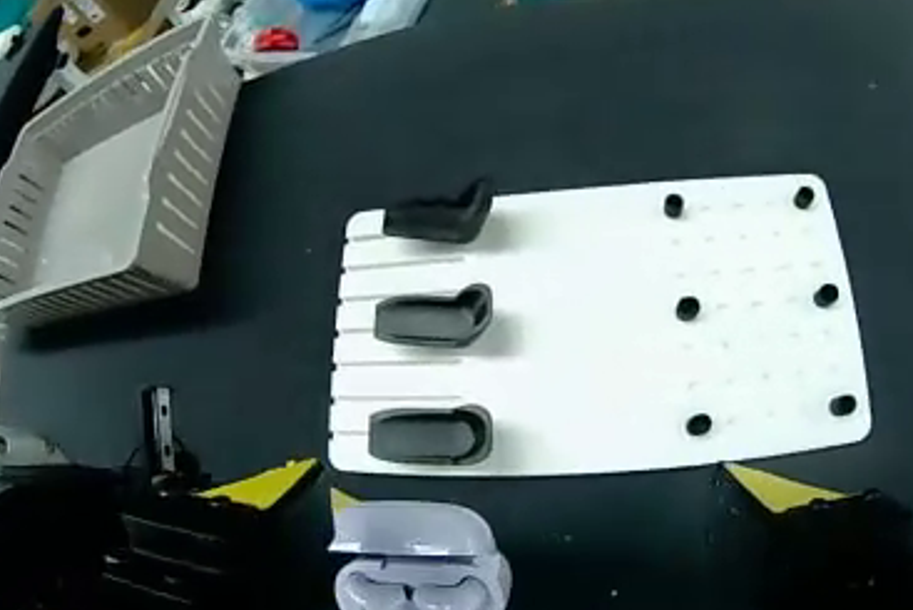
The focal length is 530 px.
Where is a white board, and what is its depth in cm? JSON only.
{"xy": [590, 374], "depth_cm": 26.6}
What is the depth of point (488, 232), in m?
0.304
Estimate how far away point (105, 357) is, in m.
0.341
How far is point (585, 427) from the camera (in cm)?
25.8
